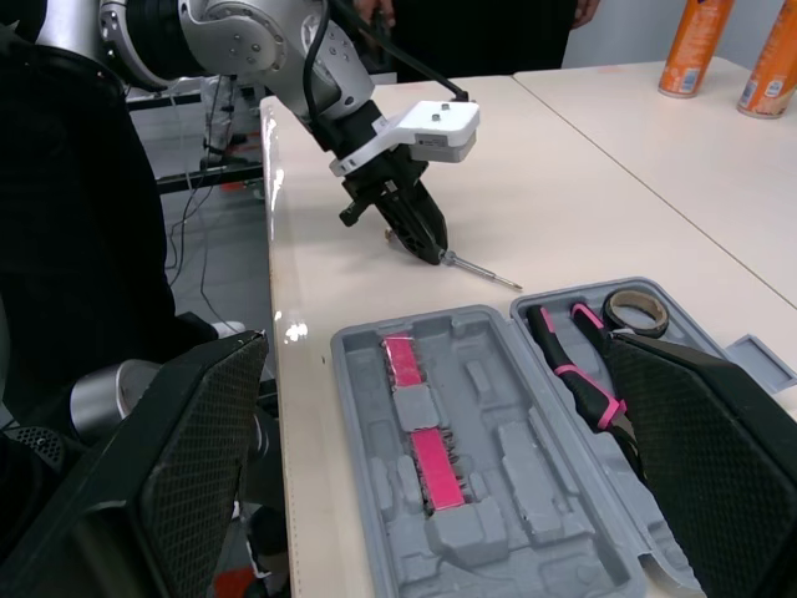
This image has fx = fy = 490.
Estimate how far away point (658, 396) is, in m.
0.083
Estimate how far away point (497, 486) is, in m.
0.256
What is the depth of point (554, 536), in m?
0.235
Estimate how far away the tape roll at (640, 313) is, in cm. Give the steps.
Physical size ≈ 4.3 cm
Edges: (603, 305), (667, 319)
Size in the image = √((667 - 603)² + (319 - 305)²) = 66 px
Distance = focal length · physical size / size in the image = 490 · 4.3 / 66 = 31.9 cm
